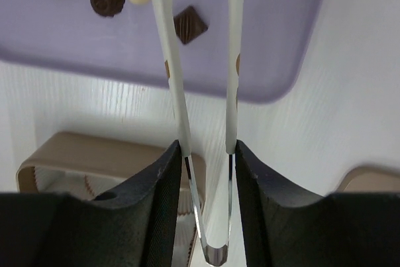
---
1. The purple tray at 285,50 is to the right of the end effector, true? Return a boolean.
true
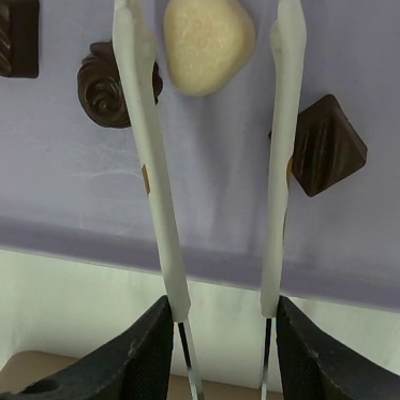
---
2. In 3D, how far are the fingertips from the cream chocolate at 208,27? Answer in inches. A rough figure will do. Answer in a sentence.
I estimate 4 inches.
